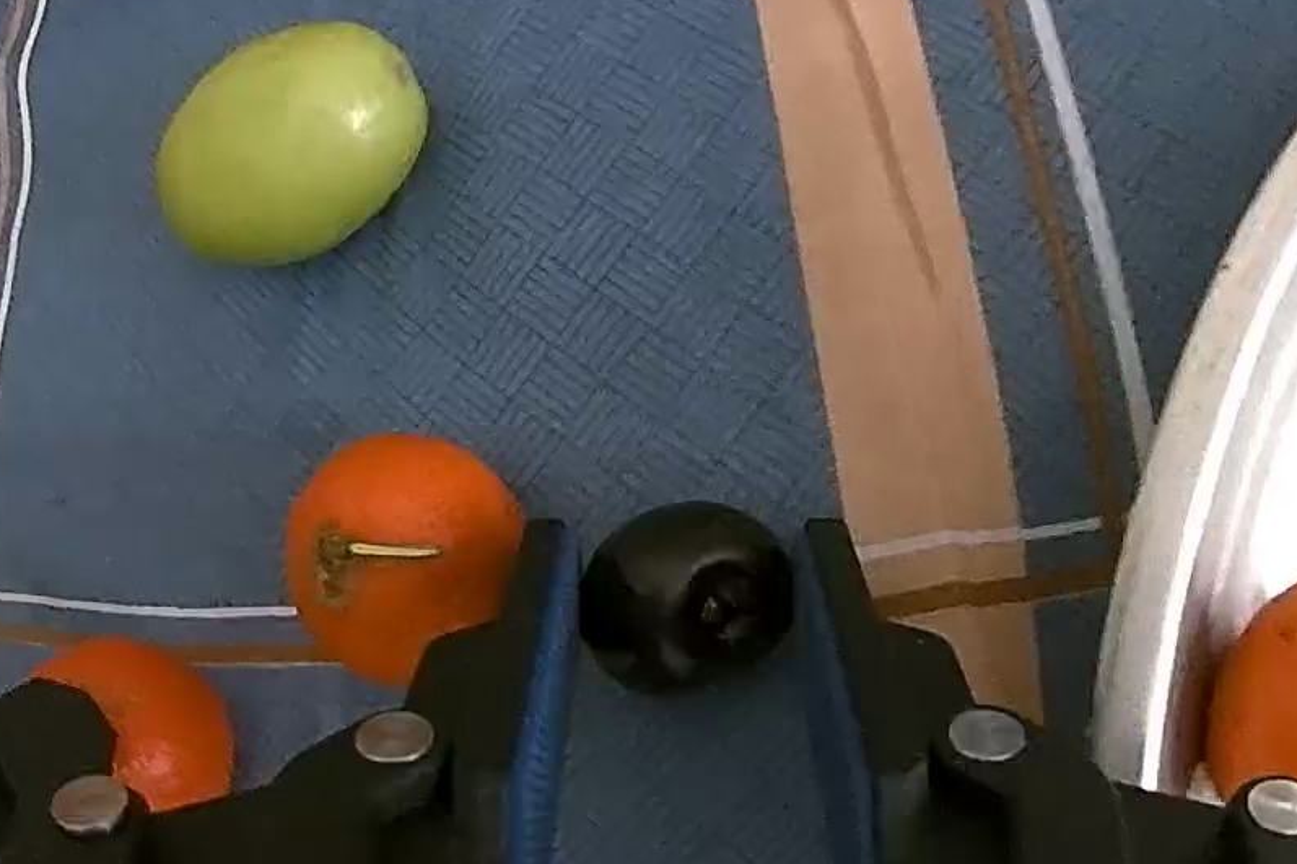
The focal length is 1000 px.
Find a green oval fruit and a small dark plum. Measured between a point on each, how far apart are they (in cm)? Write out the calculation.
Green oval fruit: at (293, 140), depth ≈ 15.2 cm
Small dark plum: at (689, 596), depth ≈ 12.1 cm
Offset in the image plane ≈ 8.9 cm
Depth offset = 15.2 - 12.1 = 3.1 cm
Distance = √(offset in the image plane² + depth offset²) = √(8.9² + 3.1²) = 9.4 cm
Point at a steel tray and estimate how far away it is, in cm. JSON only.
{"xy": [1201, 349], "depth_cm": 10.1}
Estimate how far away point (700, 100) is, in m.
0.16
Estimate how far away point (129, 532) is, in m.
0.17
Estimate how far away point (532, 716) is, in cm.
8.3
